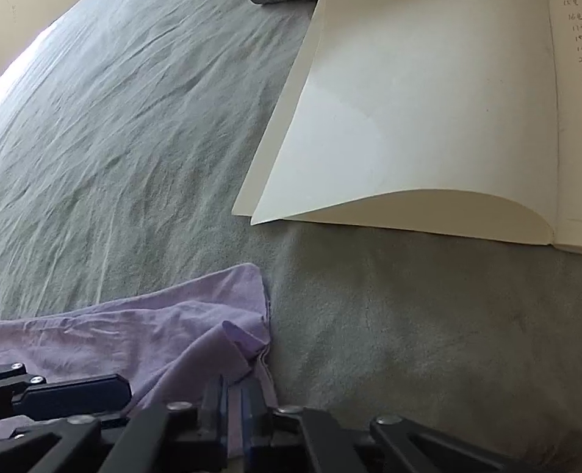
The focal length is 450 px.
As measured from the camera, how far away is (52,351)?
271mm

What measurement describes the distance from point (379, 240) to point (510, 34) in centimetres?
12.3

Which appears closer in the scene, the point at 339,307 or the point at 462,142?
the point at 462,142

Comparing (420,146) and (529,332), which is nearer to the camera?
(529,332)

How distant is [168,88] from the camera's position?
422 mm

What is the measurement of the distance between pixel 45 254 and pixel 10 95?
3.022ft

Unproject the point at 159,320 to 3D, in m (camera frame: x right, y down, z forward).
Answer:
(-0.070, 0.045, 0.233)

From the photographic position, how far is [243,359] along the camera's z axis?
0.589 ft

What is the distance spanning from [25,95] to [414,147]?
977 mm

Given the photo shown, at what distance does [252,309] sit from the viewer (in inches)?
8.15

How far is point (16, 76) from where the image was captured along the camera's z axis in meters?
1.148

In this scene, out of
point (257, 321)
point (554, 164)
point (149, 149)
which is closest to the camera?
point (554, 164)

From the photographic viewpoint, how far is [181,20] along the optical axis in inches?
20.74

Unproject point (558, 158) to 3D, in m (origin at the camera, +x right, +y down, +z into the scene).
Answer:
(0.115, -0.035, 0.168)

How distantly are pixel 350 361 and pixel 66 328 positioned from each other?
0.203 m

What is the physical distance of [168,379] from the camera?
0.583 feet

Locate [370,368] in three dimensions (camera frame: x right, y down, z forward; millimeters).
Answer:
(31, 49, 165)

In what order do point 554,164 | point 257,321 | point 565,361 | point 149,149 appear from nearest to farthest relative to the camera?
point 565,361 → point 554,164 → point 257,321 → point 149,149

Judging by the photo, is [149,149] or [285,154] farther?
[149,149]

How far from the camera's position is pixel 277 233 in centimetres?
23.0

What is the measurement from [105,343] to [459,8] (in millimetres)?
282

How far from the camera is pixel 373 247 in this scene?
0.641 feet

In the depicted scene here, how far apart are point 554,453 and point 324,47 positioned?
0.256 meters
